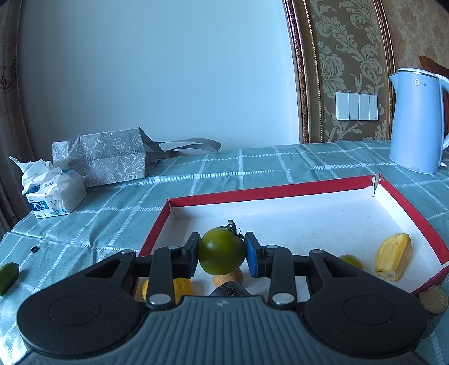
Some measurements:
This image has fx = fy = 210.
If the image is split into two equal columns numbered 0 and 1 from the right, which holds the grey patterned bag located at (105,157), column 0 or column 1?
column 1
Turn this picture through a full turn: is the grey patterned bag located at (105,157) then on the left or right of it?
left
